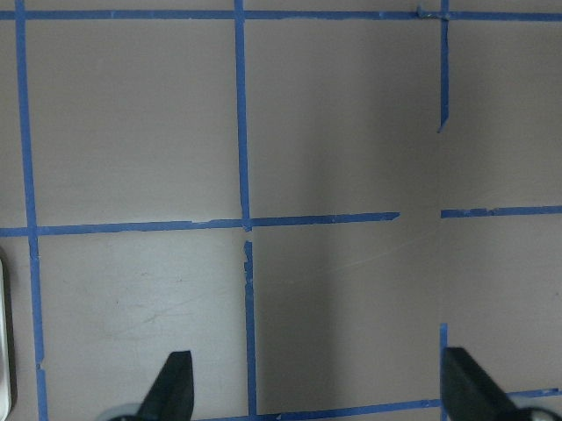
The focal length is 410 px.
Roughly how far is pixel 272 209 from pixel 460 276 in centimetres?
25.0

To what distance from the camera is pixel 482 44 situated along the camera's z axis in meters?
0.494

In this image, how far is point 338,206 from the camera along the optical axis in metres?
0.489

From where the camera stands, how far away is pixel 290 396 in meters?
0.497

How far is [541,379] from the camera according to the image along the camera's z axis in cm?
52.8

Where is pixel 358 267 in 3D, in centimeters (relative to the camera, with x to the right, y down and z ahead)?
(9.2, 6.7, 49.6)

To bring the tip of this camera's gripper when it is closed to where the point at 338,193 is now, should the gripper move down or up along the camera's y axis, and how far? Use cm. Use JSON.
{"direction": "up", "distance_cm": 8.0}

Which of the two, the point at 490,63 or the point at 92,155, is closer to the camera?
the point at 92,155

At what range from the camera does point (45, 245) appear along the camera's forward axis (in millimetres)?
460

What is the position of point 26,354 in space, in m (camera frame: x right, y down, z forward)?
(-0.294, 0.164, 0.464)

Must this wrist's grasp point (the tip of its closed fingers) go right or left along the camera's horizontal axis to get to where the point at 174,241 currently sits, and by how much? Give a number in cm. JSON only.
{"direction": "left", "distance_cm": 13.9}

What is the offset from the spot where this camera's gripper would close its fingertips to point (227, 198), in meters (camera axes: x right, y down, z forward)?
(-0.077, -0.073, 0.316)

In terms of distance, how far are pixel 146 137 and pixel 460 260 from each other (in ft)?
1.335

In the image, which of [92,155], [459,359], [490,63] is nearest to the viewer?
[459,359]

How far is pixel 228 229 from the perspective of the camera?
1.570 feet

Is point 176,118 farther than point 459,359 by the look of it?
Yes

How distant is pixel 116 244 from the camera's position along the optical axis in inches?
18.40

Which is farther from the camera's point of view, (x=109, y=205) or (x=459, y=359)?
(x=109, y=205)

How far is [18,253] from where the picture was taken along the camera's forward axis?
1.501 ft

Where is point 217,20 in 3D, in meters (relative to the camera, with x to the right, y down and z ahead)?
(-0.075, -0.219, 0.464)

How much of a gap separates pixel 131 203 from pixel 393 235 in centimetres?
31.3

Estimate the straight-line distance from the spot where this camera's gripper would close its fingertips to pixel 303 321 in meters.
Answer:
0.341

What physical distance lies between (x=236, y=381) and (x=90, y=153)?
317 millimetres

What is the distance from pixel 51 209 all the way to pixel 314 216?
0.986 feet

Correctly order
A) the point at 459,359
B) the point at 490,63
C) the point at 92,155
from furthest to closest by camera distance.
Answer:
the point at 490,63 → the point at 92,155 → the point at 459,359

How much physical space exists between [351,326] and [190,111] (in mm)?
321

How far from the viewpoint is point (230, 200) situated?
0.477 m
